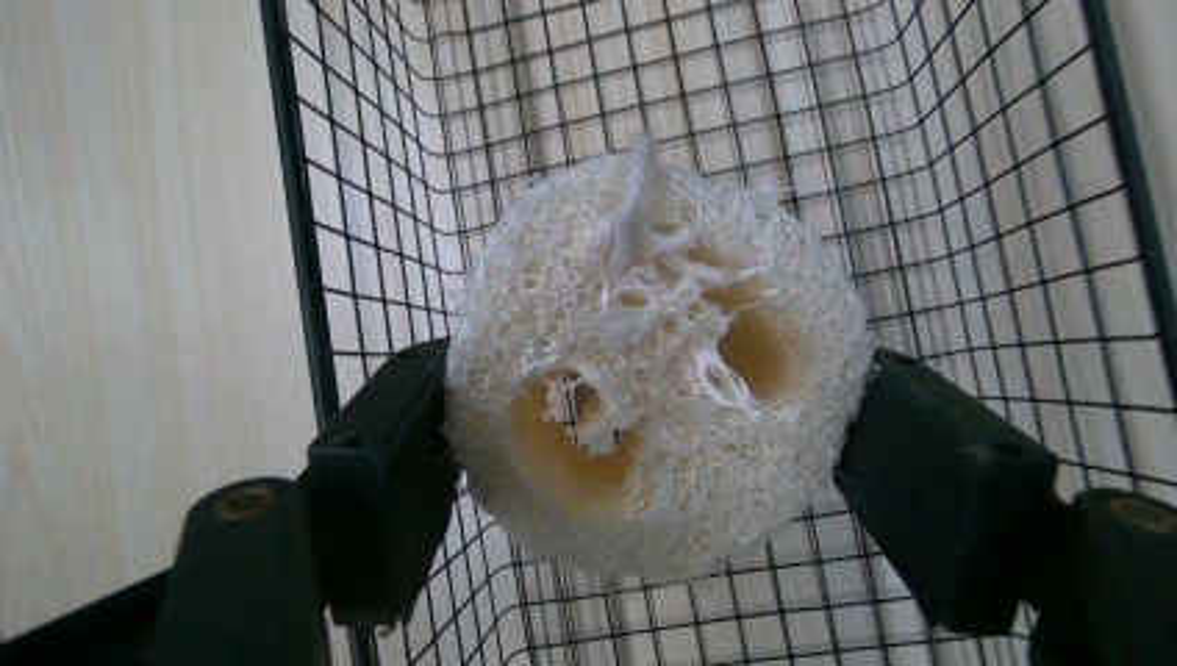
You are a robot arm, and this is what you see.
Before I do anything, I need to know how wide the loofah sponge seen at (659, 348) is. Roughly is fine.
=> 6 cm.
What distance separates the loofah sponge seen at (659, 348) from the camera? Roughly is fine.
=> 8 cm.
